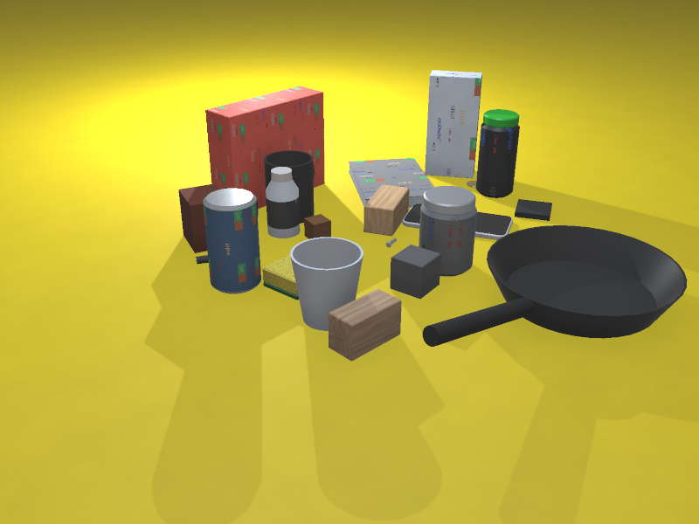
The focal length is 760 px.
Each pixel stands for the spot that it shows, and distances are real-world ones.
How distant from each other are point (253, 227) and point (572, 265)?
43.6 cm

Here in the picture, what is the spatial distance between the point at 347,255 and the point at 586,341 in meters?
0.30

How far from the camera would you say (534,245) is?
41.30 inches

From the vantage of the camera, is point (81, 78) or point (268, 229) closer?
point (268, 229)

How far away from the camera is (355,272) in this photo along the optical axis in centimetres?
87.3

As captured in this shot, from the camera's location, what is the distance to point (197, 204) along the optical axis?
1051 millimetres

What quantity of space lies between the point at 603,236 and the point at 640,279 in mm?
80

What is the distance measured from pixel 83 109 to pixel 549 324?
1.23 meters

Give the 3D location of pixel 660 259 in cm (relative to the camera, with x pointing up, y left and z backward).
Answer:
(0.3, -40.1, -98.3)

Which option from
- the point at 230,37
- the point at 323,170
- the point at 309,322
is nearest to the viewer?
the point at 309,322

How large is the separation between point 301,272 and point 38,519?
1.202ft

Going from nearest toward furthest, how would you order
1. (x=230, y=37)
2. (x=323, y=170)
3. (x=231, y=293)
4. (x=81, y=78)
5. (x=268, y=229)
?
(x=231, y=293)
(x=268, y=229)
(x=323, y=170)
(x=81, y=78)
(x=230, y=37)

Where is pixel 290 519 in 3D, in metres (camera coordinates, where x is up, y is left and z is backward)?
(-0.216, 0.050, -0.643)

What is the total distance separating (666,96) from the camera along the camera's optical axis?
1.82 metres

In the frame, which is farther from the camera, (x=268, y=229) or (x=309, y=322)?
(x=268, y=229)

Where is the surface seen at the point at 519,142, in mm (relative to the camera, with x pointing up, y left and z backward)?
(236, -336, -1512)

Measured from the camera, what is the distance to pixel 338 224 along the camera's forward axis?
1167mm

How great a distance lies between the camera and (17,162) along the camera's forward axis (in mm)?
1405

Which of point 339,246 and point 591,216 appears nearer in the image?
point 339,246

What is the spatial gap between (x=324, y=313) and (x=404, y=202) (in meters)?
0.34

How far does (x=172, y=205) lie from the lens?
4.038ft

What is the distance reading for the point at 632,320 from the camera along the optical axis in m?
0.86

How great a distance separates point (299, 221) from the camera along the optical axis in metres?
1.13
